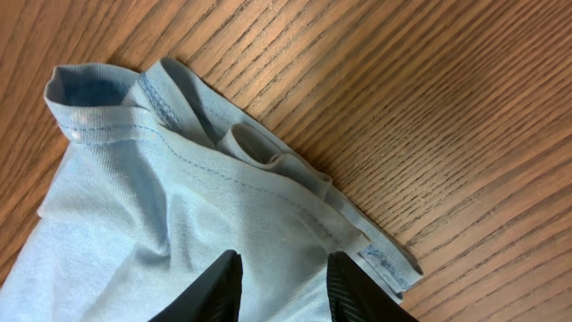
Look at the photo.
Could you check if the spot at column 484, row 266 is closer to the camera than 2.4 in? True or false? False.
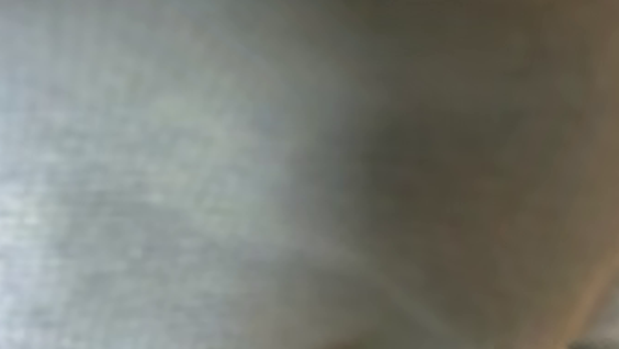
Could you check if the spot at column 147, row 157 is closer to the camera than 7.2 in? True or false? True.
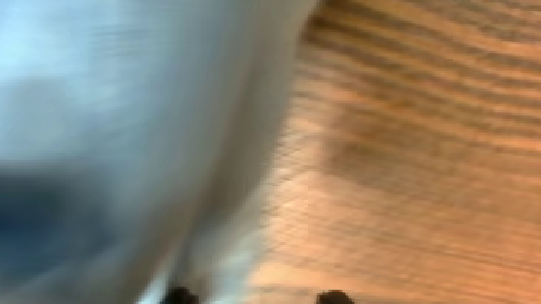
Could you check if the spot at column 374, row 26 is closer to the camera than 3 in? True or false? False.
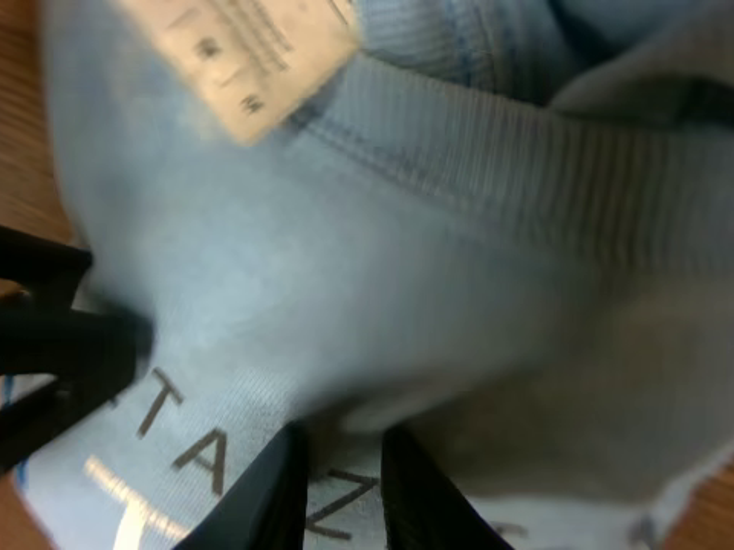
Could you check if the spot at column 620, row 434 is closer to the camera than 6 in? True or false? True.
